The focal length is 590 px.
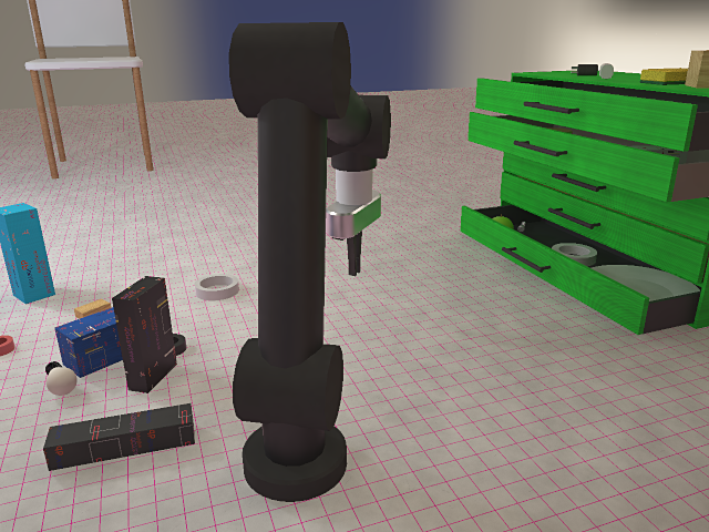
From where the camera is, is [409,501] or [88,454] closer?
[409,501]

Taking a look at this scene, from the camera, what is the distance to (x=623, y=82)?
1.30 meters

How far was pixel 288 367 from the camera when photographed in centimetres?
72.2

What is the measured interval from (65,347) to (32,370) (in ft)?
0.28

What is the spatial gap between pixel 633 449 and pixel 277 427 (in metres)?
0.51

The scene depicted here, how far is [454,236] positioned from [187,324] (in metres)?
0.84

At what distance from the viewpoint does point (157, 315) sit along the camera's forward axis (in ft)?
3.27

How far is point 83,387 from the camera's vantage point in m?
1.01

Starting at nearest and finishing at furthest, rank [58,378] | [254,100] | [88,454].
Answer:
[254,100] → [88,454] → [58,378]

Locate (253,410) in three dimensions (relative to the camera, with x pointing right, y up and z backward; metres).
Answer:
(-0.126, -0.180, -0.732)

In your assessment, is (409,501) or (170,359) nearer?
(409,501)

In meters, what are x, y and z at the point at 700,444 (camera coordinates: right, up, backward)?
(0.500, -0.259, -0.852)

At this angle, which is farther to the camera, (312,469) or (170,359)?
(170,359)

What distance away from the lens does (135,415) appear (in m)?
0.87

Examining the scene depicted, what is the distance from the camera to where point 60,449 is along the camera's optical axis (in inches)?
31.80

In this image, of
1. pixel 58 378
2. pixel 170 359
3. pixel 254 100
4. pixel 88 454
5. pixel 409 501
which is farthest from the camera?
pixel 170 359

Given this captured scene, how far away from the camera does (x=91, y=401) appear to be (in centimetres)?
96.8

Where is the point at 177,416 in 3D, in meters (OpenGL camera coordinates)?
(-0.259, -0.220, -0.864)

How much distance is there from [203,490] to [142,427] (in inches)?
5.42

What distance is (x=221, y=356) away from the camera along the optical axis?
3.607 ft

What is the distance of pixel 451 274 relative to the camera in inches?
57.35

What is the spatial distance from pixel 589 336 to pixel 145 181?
1880 mm

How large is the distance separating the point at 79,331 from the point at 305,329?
0.53 metres
